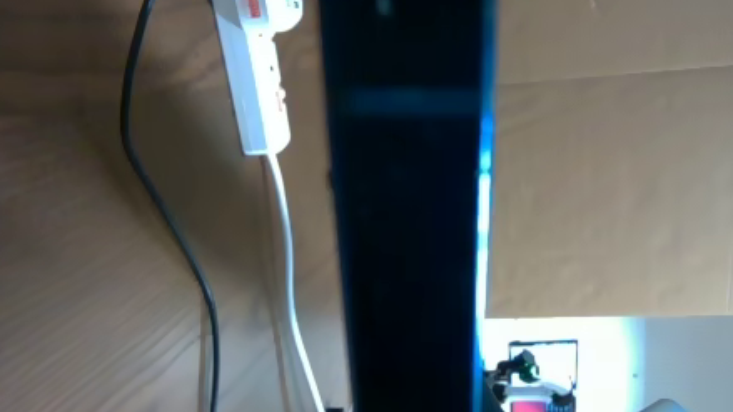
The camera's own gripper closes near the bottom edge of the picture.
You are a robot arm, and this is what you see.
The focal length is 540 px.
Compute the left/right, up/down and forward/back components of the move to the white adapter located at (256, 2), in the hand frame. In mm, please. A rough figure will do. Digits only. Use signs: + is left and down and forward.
(139, -32, 372)
